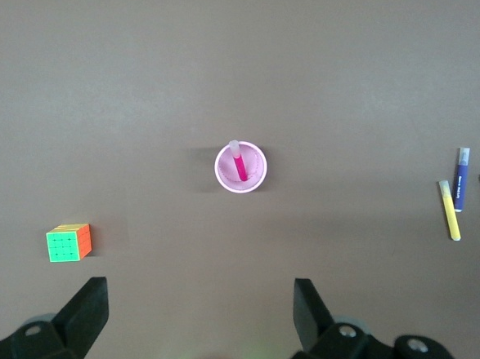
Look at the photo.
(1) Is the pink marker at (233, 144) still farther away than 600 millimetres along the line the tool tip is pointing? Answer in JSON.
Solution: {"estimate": false}
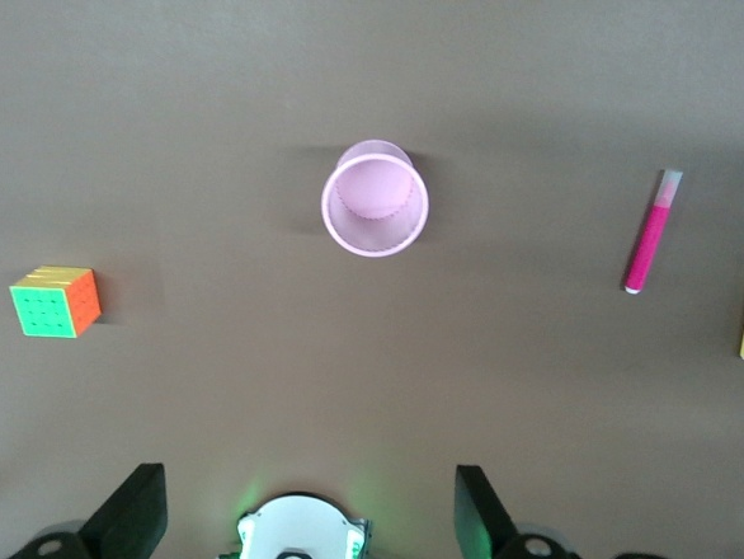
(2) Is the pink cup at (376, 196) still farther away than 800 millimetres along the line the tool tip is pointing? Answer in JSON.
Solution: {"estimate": false}
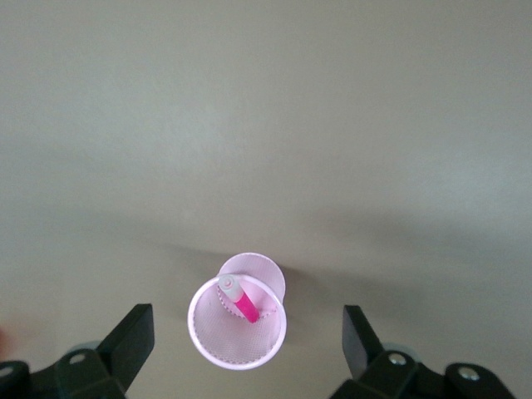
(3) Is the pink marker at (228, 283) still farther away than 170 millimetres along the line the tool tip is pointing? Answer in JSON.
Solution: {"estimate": false}
